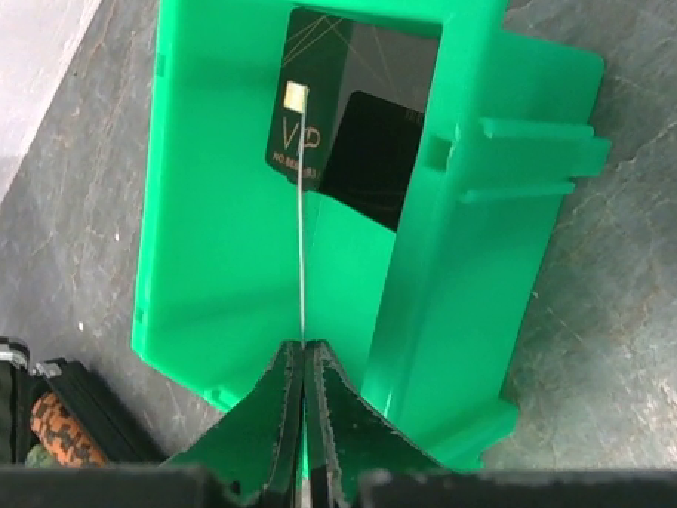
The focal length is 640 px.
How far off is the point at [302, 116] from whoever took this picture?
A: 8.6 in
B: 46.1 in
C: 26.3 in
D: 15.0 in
A
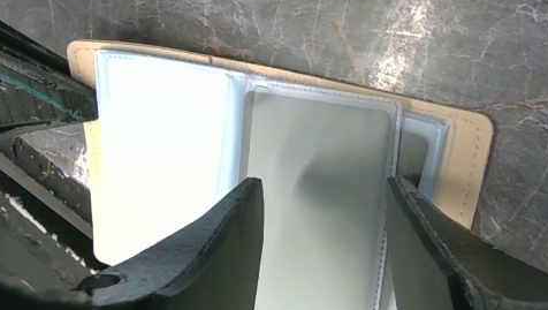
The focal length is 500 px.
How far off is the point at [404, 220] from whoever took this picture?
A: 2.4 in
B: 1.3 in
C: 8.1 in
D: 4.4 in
D
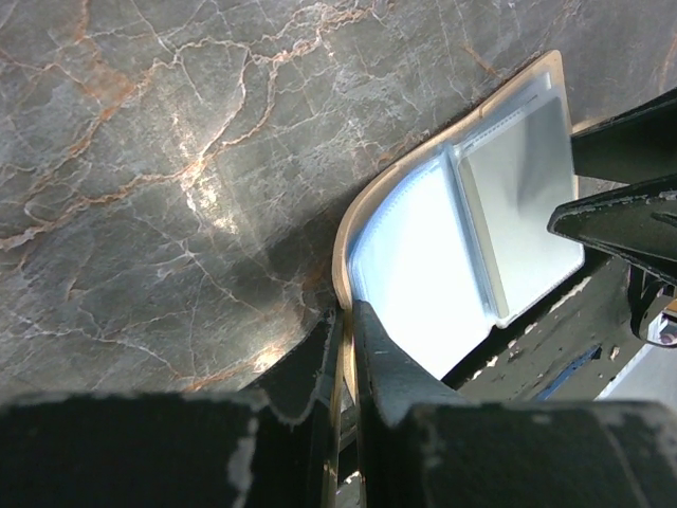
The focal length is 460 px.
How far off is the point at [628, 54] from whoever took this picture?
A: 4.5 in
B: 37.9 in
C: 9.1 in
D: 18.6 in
C
